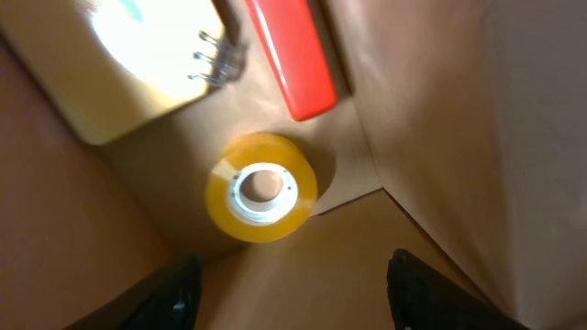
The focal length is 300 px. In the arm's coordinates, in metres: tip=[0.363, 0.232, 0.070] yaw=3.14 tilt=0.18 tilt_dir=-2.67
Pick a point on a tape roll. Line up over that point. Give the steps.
Tape roll: pixel (255, 221)
Going straight down, the gripper lands at: (270, 181)
Offset right in the image ~ -0.009 m
Offset up in the image ~ -0.017 m
Image right, in the arm's axes = (cos(yaw), sin(yaw)) = (cos(3.14), sin(3.14)) = (-1.000, 0.002)
Image up, in the arm's axes = (-sin(yaw), cos(yaw)) = (-0.002, -1.000)
Move = offset right * image right + offset up * image up = -0.009 * (-1.000, 0.002) + (-0.017) * (-0.002, -1.000) = (0.009, 0.017) m
Target = tip + move = (0.363, 0.232) + (0.009, 0.017) = (0.372, 0.249) m
Length of the move = sqrt(0.009**2 + 0.017**2) = 0.019 m
Lined up before the move (within 0.02 m)? 0.019 < 0.02, so yes
